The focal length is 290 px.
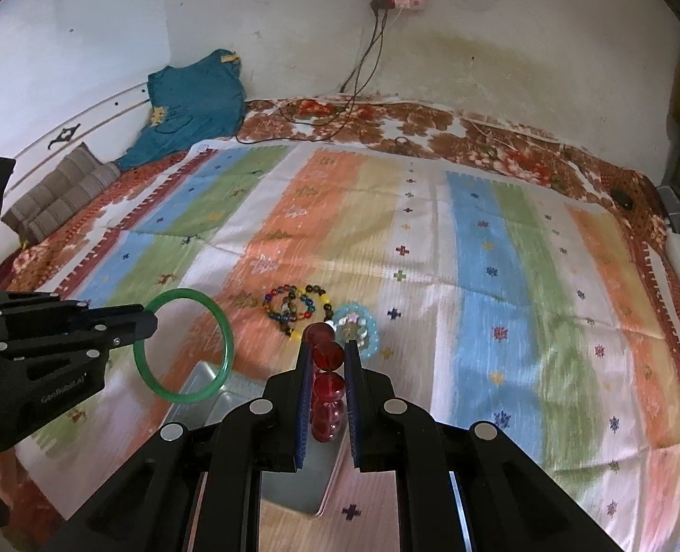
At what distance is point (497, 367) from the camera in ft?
0.947

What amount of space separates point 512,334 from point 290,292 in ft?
0.948

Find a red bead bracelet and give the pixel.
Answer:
(329, 385)

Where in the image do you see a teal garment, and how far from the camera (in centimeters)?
(192, 101), 78.8 centimeters

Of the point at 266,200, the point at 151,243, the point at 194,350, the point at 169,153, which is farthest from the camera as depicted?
the point at 169,153

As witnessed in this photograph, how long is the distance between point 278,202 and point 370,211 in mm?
165

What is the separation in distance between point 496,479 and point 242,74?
126.9 centimetres

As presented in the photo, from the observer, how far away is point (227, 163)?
650mm

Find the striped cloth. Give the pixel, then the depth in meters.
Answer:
(499, 281), 0.379 meters

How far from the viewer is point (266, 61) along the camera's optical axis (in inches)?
33.30

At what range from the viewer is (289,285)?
367 mm

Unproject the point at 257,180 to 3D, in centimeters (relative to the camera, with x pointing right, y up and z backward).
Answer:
(-17.0, 19.9, -56.6)

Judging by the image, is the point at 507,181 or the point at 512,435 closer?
the point at 512,435

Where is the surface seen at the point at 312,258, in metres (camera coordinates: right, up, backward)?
(-0.039, 0.025, -0.409)

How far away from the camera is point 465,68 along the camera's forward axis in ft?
2.258

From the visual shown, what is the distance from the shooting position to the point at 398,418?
0.067 m

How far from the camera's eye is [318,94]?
2.965 feet

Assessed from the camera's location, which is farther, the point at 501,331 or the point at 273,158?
the point at 273,158

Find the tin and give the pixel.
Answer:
(296, 494)

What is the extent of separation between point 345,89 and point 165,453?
107.4 cm

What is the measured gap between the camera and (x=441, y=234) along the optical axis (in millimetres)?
448

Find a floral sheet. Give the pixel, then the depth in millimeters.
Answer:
(381, 125), 776 millimeters
